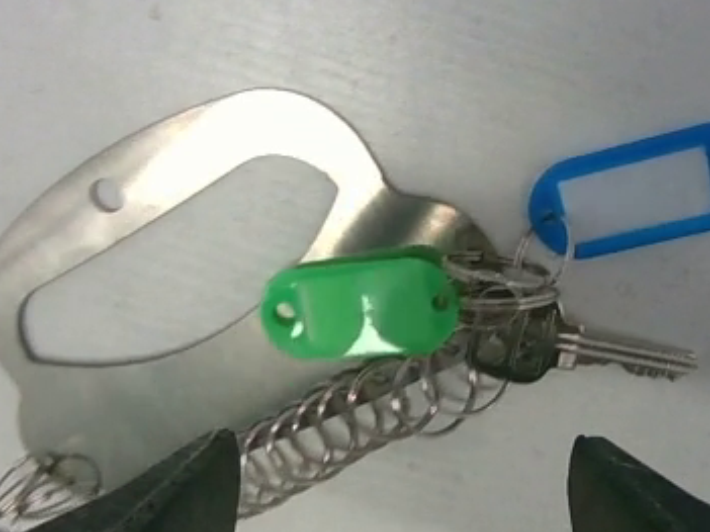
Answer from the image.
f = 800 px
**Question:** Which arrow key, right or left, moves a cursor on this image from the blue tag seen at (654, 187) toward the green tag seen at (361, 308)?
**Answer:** Left

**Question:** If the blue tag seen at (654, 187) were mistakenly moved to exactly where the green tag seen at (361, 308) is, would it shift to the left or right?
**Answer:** Left

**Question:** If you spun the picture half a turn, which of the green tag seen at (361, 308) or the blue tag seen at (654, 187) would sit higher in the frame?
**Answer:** The green tag

